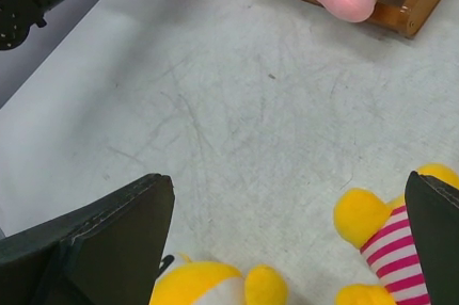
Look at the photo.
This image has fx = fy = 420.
Looking across the image horizontally, which side of the pink-striped shirt at (x=390, y=253) are the gripper fingers on?
Answer: Left
After a forward step of 2 centimetres, would the gripper's fingertips sit beyond the pink-striped shirt at (x=390, y=253)?
Answer: No
